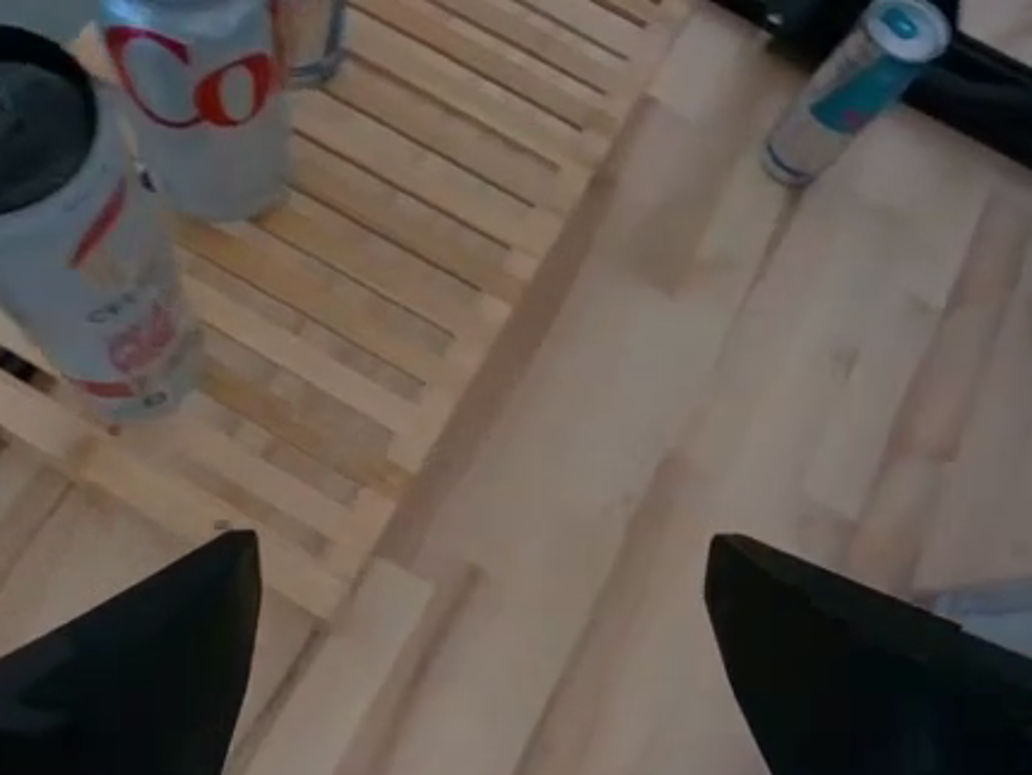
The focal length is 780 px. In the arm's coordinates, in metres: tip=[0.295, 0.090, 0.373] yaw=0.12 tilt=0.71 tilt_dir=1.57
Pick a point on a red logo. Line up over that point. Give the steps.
Red logo: pixel (210, 109)
Spot straight below the gripper: (385, 696)
Gap right in the picture ~ -0.078 m
Gap up in the picture ~ 0.191 m
Picture right, in the arm's axes = (cos(yaw), sin(yaw)) = (cos(0.12), sin(0.12)) = (0.993, 0.120)
Picture up, in the arm's axes = (-sin(yaw), cos(yaw)) = (-0.120, 0.993)
Move = gap right * picture right + gap up * picture up = -0.078 * (0.993, 0.120) + 0.191 * (-0.120, 0.993) = (-0.100, 0.180) m
Target = tip + move = (0.295, 0.090) + (-0.100, 0.180) = (0.195, 0.270) m
Length of the move = sqrt((-0.100)**2 + 0.180**2) = 0.206 m
Lined up to begin with (within 0.02 m)? 0.206 >= 0.02, so no
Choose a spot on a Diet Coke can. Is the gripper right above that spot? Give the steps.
Diet Coke can: pixel (198, 56)
Spot straight below the gripper: (385, 696)
Gap right in the picture ~ -0.078 m
Gap up in the picture ~ 0.190 m
Picture right, in the arm's axes = (cos(yaw), sin(yaw)) = (cos(0.12), sin(0.12)) = (0.993, 0.120)
Picture up, in the arm's axes = (-sin(yaw), cos(yaw)) = (-0.120, 0.993)
Move = gap right * picture right + gap up * picture up = -0.078 * (0.993, 0.120) + 0.190 * (-0.120, 0.993) = (-0.100, 0.179) m
Target = tip + move = (0.295, 0.090) + (-0.100, 0.179) = (0.195, 0.269) m
Length of the move = sqrt((-0.100)**2 + 0.179**2) = 0.205 m
Lined up (within 0.02 m)? 0.205 >= 0.02, so no
